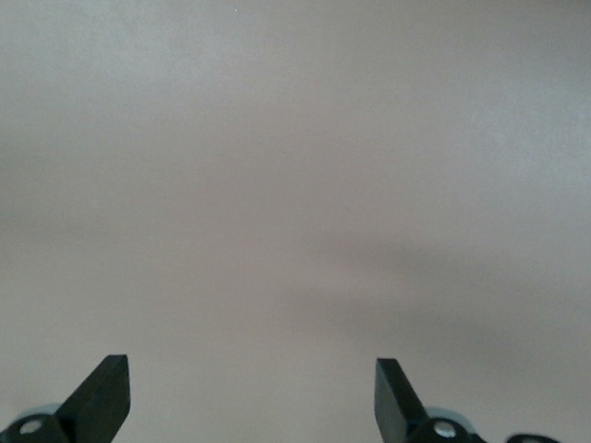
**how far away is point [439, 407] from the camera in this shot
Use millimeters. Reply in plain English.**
Estimated at 610 millimetres.

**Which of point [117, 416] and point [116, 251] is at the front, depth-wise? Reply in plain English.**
Should be point [117, 416].

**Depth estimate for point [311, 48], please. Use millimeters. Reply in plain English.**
I'd say 500 millimetres.

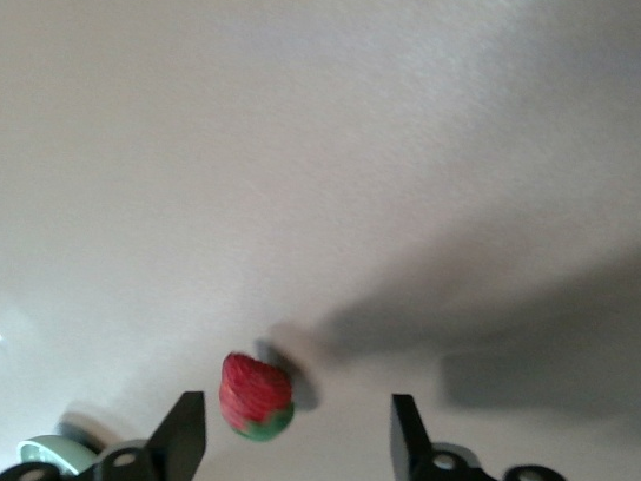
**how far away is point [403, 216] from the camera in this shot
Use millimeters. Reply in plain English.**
Estimated at 146 millimetres.

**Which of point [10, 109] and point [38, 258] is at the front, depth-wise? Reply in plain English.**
Should be point [10, 109].

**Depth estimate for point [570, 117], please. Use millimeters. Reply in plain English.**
I'd say 111 millimetres.

